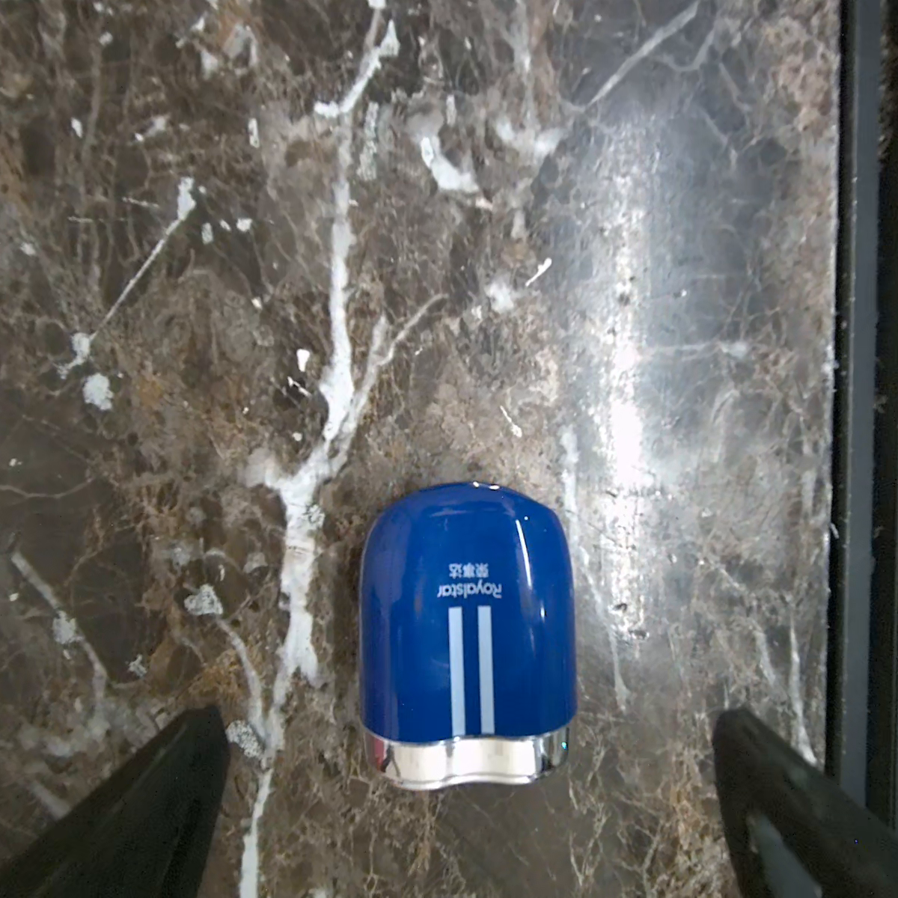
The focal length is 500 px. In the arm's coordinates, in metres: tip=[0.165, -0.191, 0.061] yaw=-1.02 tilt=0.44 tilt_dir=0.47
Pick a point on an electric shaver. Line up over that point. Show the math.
Electric shaver: at (465, 614)
Where the gripper would land: (464, 674)
Gap right in the picture ≈ 0.000 m
Gap up in the picture ≈ 0.014 m
Picture right, in the arm's axes = (cos(yaw), sin(yaw)) = (cos(-1.02), sin(-1.02)) = (0.523, -0.852)
Picture up, in the arm's axes = (-sin(yaw), cos(yaw)) = (0.852, 0.523)
Move = gap right × picture right + gap up × picture up = 0.000 × (0.523, -0.852) + 0.014 × (0.852, 0.523) = (0.012, 0.007) m
Goal = tip + move = (0.165, -0.191) + (0.012, 0.007) = (0.177, -0.184) m
Distance to move = √(0.012² + 0.007²) = 0.014 m
Already lined up (within 0.02 m)? 0.014 < 0.02, so yes
